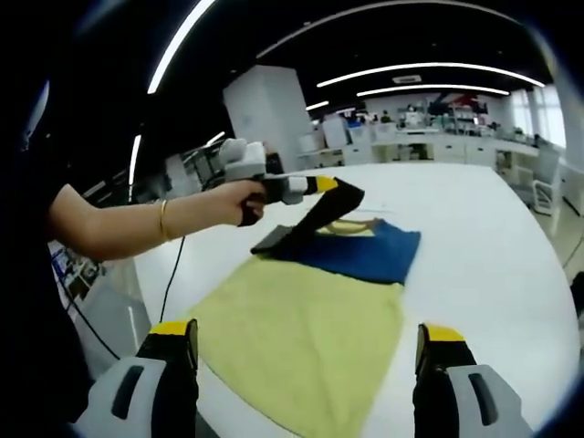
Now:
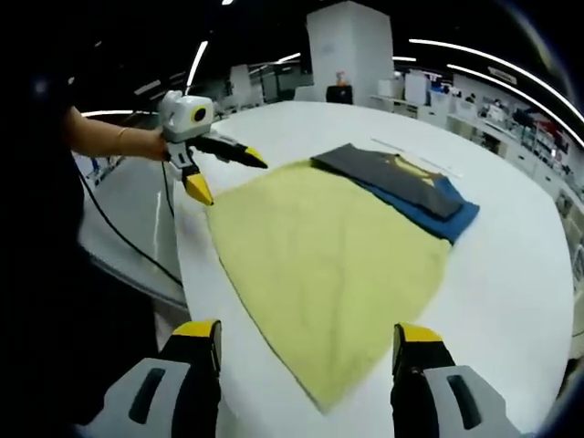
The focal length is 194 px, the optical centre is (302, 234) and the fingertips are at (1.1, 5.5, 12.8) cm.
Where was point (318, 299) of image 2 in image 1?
[303, 378]
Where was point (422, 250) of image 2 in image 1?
[376, 302]
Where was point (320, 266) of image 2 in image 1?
[294, 351]
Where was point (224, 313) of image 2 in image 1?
[230, 409]
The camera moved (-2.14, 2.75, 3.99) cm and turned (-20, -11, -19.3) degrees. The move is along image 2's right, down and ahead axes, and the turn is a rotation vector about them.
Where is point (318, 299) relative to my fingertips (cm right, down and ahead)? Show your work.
Same point in image 1: (303, 378)
Lens distortion: too large to triangulate
Estimated depth ≈ 18.1 cm
Right of the camera ≈ 1.6 cm
Down from the camera ≈ 6.3 cm
From the fingertips = (right, down, depth) − fingertips = (1.6, 6.3, 18.1) − (1.1, 5.5, 12.8) = (0.5, 0.8, 5.3) cm
Would the fingertips close on that exact spot? no
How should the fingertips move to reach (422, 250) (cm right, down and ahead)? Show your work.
Same point in image 1: (376, 302)
Lens distortion: too large to triangulate
Estimated depth ≈ 20.6 cm
Right of the camera ≈ 14.7 cm
Down from the camera ≈ 2.0 cm
From the fingertips = (right, down, depth) − fingertips = (14.7, 2.0, 20.6) − (1.1, 5.5, 12.8) = (13.6, -3.5, 7.8) cm
Would the fingertips close on that exact spot? no
